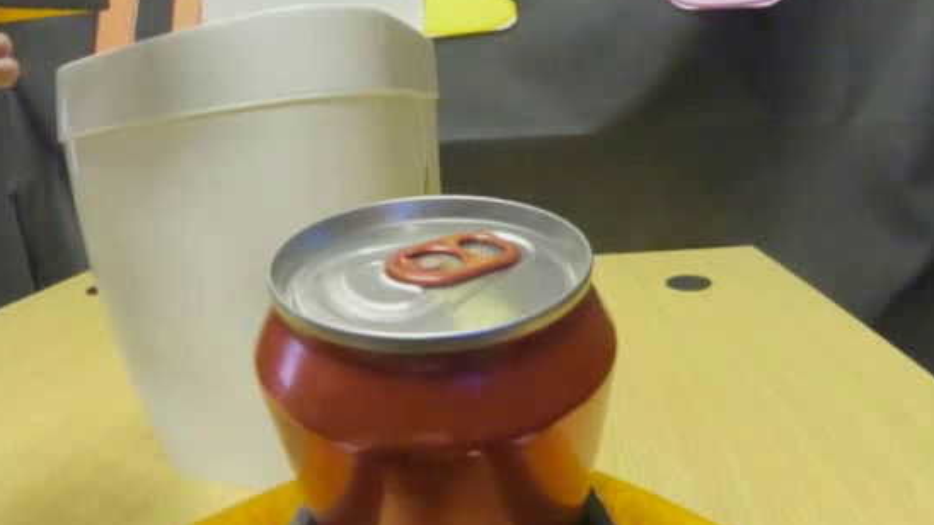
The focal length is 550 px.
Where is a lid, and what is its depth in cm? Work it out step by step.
Location: (426, 275)
Endpoints: (271, 274), (590, 274)
Apparent span = 590 - 271 = 319 px
Actual span ~ 5.4 cm
Depth = focal length * actual span / apparent span = 550 * 5.4 / 319 = 9.3 cm
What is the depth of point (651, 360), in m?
0.427
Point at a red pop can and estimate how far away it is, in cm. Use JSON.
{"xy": [433, 343], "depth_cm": 7.4}
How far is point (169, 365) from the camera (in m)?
0.276
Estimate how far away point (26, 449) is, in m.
0.315
